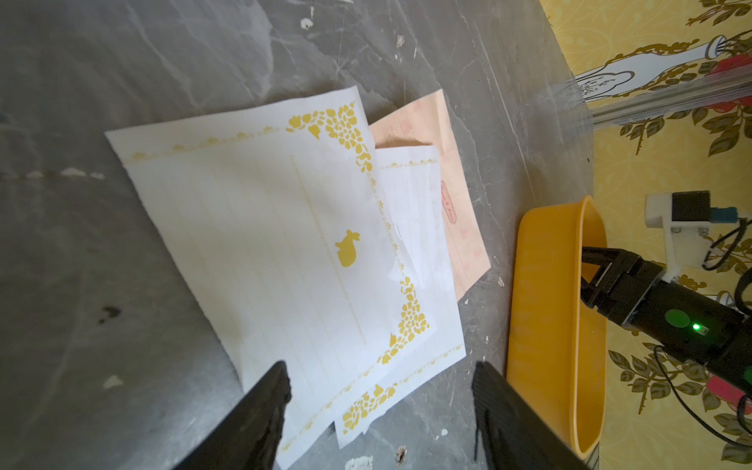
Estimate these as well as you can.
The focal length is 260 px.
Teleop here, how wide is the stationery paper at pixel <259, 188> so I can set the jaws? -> Side to side, the width of the stationery paper at pixel <259, 188> is about 9.6 cm.
